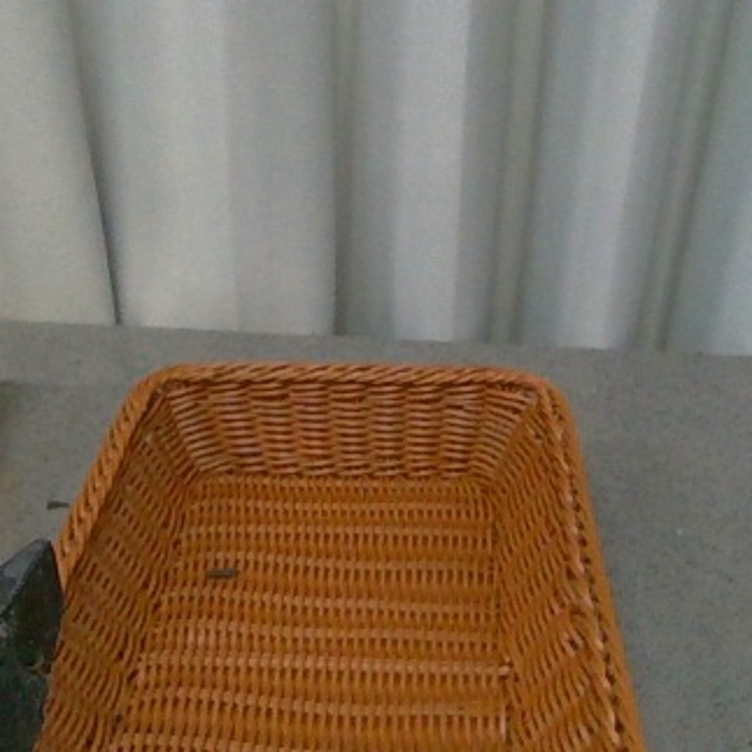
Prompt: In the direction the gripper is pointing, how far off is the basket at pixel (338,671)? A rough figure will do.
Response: 0.22 metres or so.

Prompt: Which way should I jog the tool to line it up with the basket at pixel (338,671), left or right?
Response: Left, no doubt.

